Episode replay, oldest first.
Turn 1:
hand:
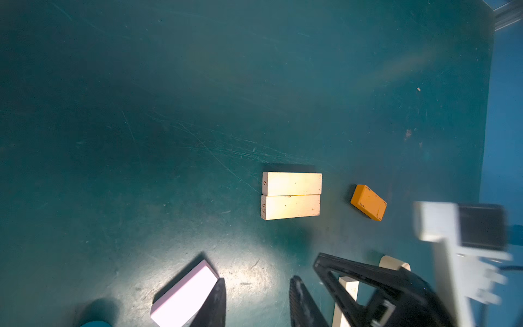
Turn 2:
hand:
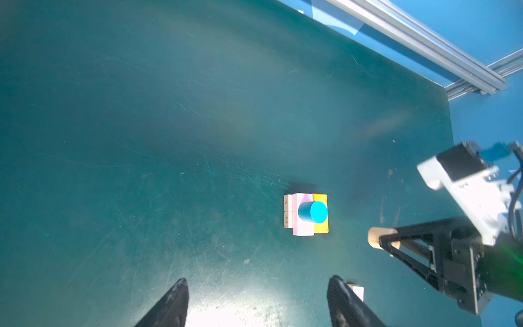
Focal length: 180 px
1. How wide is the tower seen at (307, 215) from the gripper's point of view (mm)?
66 mm or so.
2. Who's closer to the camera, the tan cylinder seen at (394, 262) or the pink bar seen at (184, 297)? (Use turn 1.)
That's the pink bar.
